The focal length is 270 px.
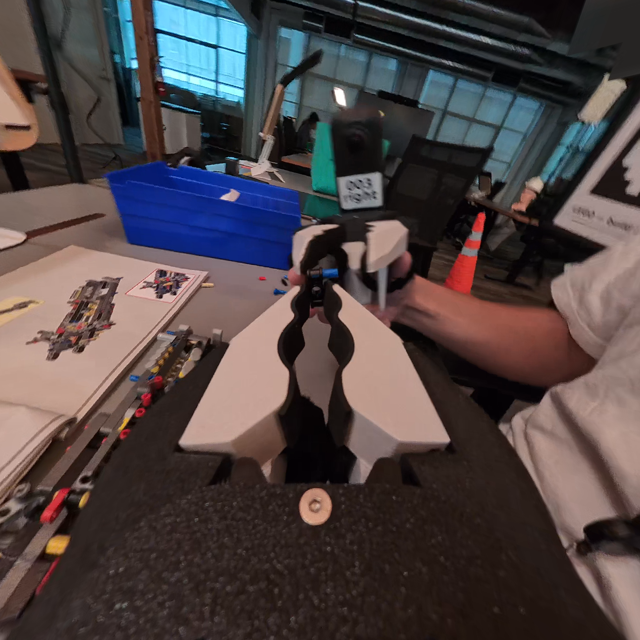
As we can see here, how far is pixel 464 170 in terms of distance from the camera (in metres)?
1.06

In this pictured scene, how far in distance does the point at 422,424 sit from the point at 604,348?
1.163 feet

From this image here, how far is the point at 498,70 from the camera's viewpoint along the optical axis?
15.575 feet

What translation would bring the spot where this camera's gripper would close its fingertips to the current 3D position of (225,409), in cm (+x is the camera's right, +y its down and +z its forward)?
(-2.5, 3.8, -8.0)

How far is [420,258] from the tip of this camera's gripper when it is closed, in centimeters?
103.4

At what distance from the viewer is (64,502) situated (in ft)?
0.47

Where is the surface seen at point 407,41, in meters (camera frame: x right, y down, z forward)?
(1.531, -4.879, 4.698)

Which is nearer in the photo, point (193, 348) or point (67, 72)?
point (193, 348)

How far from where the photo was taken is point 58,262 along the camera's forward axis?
0.35m

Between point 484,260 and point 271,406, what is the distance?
443.2 centimetres

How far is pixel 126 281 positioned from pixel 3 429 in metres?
0.22

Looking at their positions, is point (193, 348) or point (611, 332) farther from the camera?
point (611, 332)

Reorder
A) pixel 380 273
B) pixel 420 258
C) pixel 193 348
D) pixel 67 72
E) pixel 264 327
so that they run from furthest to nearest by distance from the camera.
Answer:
pixel 67 72, pixel 420 258, pixel 193 348, pixel 380 273, pixel 264 327

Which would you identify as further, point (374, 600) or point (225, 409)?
point (225, 409)

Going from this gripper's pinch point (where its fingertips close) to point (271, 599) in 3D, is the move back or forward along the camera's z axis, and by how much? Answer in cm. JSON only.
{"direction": "back", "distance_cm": 11.3}

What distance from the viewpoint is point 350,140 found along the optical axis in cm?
22.6

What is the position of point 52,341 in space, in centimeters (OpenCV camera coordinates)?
(-24.6, 1.9, 24.7)

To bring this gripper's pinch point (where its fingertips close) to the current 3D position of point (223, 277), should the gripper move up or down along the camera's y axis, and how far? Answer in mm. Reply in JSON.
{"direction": "up", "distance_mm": 52}

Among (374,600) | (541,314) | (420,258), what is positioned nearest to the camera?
(374,600)

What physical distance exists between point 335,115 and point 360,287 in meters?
0.14

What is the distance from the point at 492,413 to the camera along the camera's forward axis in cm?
43.0

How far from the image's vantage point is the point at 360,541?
1.79 inches

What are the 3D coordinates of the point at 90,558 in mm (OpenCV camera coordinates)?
(-40, 41, 46)

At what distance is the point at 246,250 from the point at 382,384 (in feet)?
1.40

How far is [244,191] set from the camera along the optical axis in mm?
582

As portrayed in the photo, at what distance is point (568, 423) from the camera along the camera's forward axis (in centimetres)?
25.1

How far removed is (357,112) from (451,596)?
27.0cm
